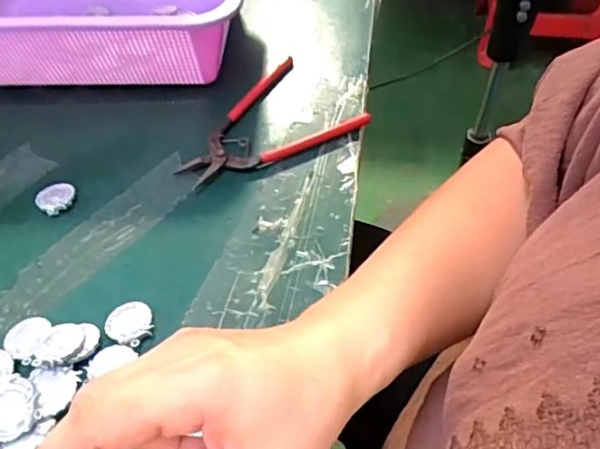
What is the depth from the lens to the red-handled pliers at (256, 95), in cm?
42.1
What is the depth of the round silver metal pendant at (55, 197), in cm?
39.1
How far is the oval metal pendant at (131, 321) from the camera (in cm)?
32.0
